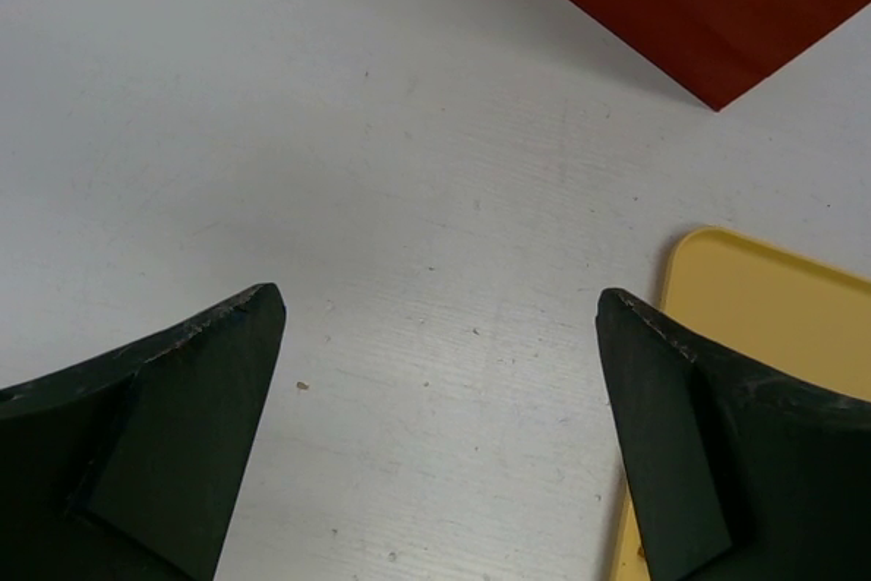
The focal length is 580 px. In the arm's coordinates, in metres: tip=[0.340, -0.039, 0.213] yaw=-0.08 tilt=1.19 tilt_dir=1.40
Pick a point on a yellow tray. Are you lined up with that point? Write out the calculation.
Yellow tray: pixel (854, 335)
Spot straight below the gripper: (375, 361)
Error right in the image ≈ 0.332 m
Error up in the image ≈ 0.023 m
Image right, in the arm's axes = (cos(yaw), sin(yaw)) = (cos(-0.08), sin(-0.08)) = (0.997, -0.080)
Image up, in the arm's axes = (-sin(yaw), cos(yaw)) = (0.080, 0.997)
Move = error right × image right + error up × image up = 0.332 × (0.997, -0.080) + 0.023 × (0.080, 0.997) = (0.333, -0.004) m
Goal = tip + move = (0.340, -0.039) + (0.333, -0.004) = (0.673, -0.043) m
Length of the move = √(0.333² + (-0.004)²) = 0.333 m
Lined up (within 0.02 m)? 0.333 ≥ 0.02, so no
